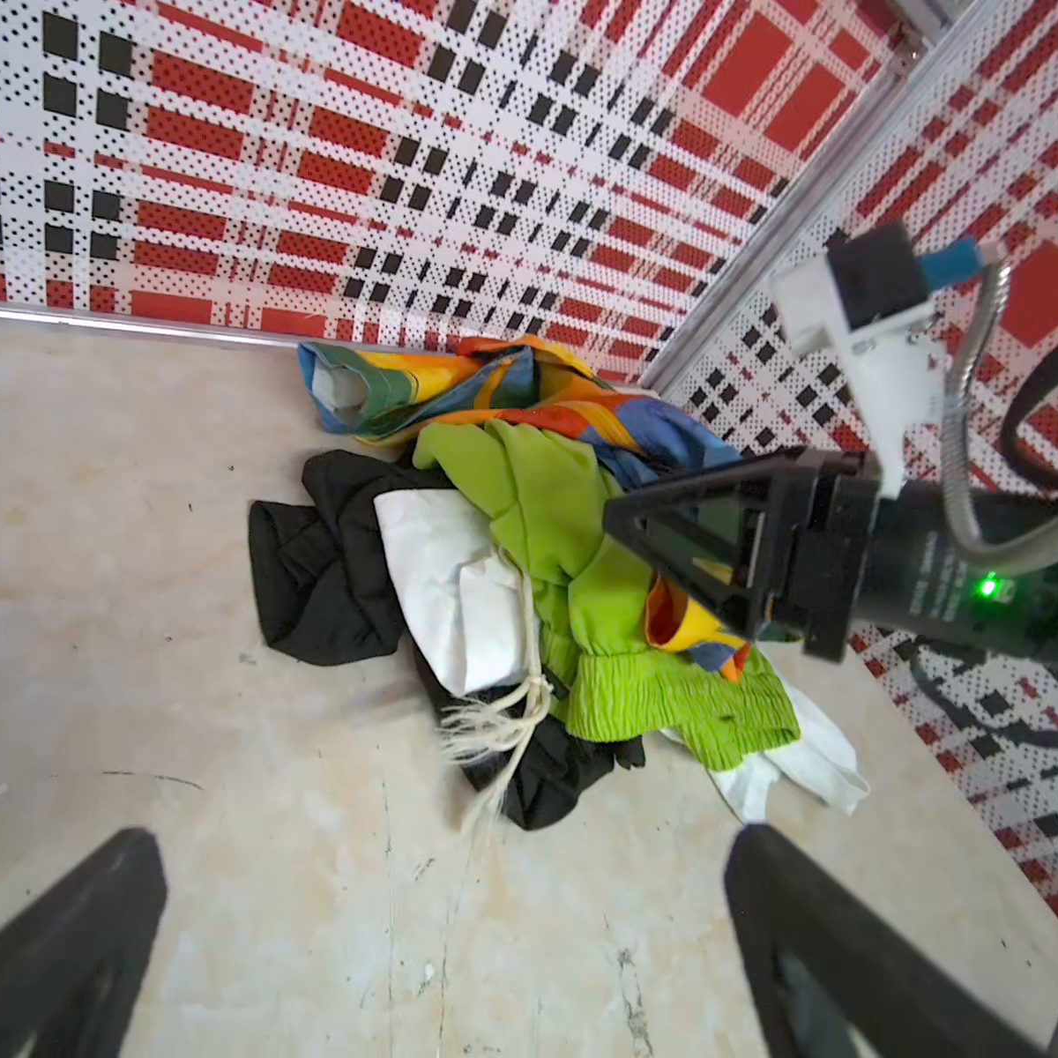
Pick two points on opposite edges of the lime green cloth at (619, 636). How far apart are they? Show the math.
Physical size ≈ 30.2 cm
Endpoints: (445, 424), (728, 769)
Apparent size = √((728 − 445)² + (769 − 424)²) = 446 px
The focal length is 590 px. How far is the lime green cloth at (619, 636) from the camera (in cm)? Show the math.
Distance = focal length × physical size / apparent size = 590 × 30.2 / 446 = 40.0 cm
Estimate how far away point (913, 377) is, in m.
0.221
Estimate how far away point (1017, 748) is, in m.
0.611
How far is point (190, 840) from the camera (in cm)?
29.3
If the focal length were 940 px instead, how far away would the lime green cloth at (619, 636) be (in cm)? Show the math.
Distance = focal length × physical size / apparent size = 940 × 30.2 / 446 = 63.7 cm
